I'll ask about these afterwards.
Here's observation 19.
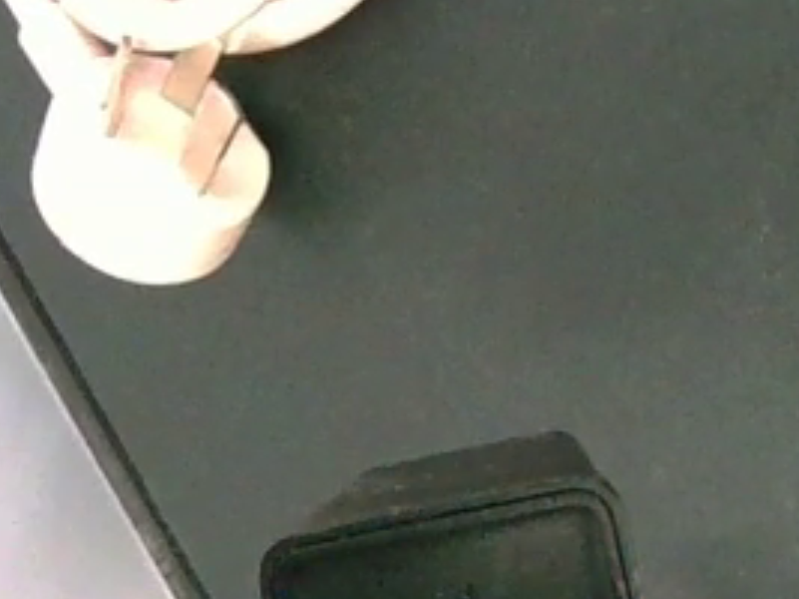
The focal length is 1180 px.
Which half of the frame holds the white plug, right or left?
left
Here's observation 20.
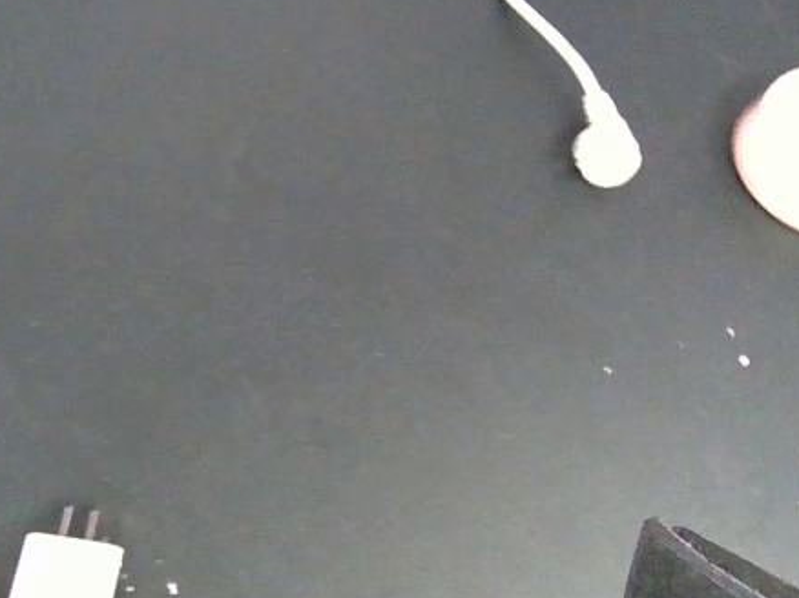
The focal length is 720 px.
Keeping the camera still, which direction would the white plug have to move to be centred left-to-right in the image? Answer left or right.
left
